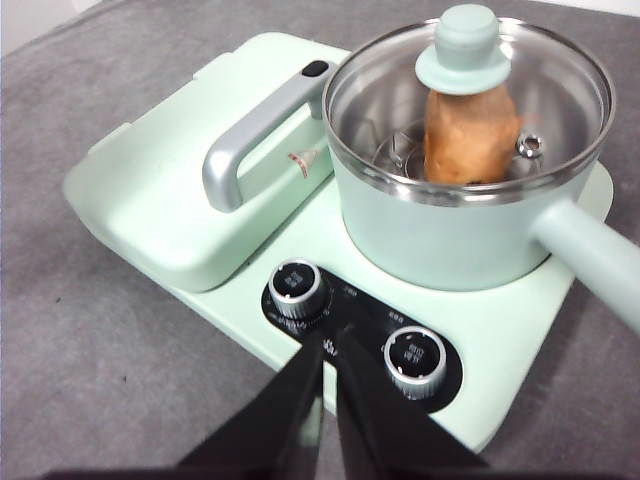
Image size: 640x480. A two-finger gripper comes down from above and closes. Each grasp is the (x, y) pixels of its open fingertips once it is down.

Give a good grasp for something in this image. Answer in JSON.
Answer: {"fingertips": [[366, 359], [465, 371]]}

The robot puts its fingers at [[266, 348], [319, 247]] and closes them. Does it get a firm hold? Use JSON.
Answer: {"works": false, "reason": "blocked"}

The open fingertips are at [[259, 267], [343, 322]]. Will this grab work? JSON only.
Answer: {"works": true}

